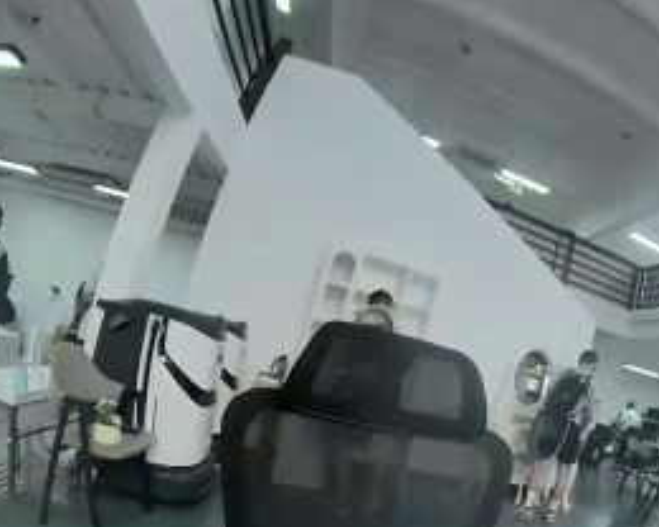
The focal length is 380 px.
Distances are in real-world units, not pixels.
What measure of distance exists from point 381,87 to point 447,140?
64.98 inches

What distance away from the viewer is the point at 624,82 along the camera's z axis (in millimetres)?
4417

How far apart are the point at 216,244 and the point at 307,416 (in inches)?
126.30

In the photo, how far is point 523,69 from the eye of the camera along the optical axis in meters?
5.313

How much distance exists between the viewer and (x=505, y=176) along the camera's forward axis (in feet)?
25.175

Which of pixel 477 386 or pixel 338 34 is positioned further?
pixel 338 34

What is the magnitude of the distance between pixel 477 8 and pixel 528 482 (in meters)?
6.011

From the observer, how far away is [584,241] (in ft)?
16.235

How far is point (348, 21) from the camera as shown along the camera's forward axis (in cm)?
559.4

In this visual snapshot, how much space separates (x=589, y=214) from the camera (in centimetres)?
705.8

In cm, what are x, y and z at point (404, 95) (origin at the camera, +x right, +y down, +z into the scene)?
(117.2, -310.3, 703.1)

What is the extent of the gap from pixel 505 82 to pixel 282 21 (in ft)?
11.549

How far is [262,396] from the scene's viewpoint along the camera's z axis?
651mm

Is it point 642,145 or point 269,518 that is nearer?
point 269,518

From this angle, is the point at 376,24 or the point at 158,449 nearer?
the point at 158,449

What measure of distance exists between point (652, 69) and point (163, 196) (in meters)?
5.948

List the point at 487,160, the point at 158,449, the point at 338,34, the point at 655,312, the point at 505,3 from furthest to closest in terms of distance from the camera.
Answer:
the point at 487,160, the point at 338,34, the point at 505,3, the point at 655,312, the point at 158,449

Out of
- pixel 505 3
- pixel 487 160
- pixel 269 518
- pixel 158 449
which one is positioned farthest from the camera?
pixel 487 160

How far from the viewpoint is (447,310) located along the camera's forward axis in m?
3.358

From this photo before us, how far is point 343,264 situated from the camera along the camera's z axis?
3408 millimetres

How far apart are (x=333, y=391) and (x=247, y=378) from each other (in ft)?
9.500

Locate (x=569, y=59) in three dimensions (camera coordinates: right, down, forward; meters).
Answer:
(3.102, -3.189, 4.712)

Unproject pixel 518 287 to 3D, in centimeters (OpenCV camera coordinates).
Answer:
(177.6, 18.6, 341.8)
